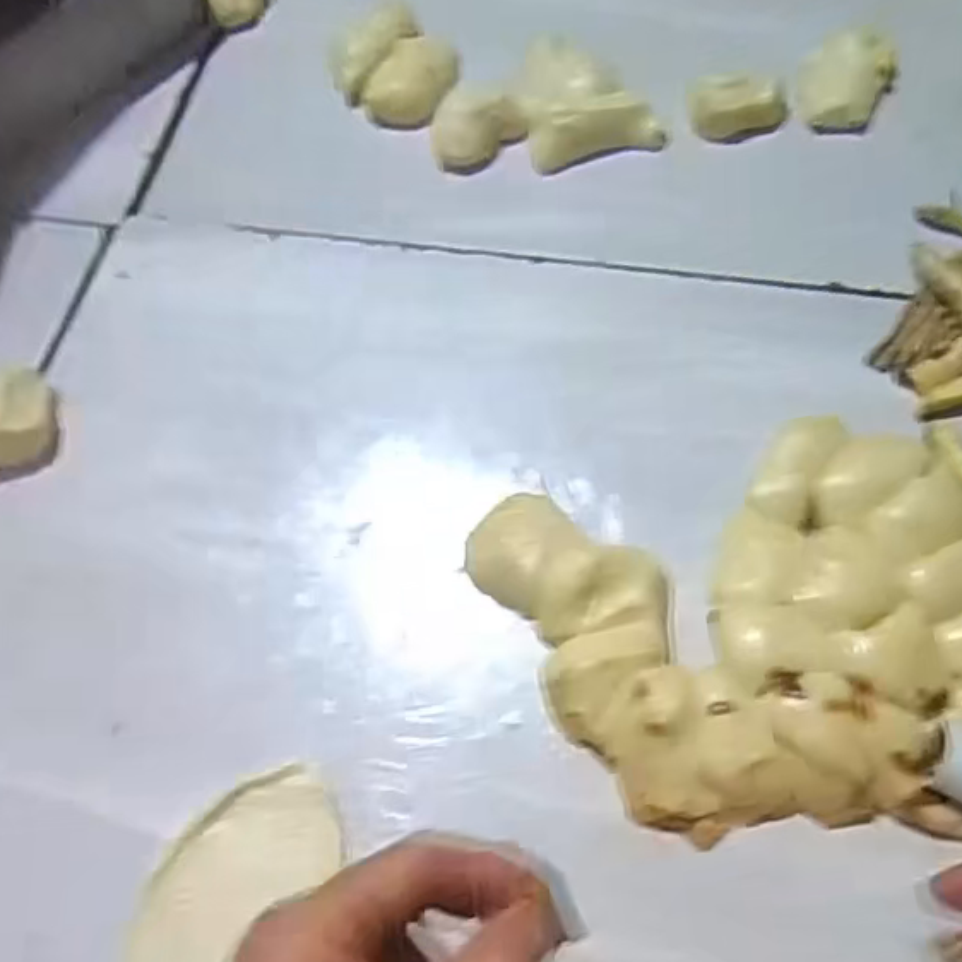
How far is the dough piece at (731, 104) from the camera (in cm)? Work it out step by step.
Edge pixels: (687, 108), (788, 109)
Physical size ≈ 5.5 cm
Size in the image = √((788 - 687)² + (109 - 108)²) = 101 px
Focal length ≈ 970 px
Depth = focal length × physical size / size in the image = 970 × 5.5 / 101 = 52.8 cm
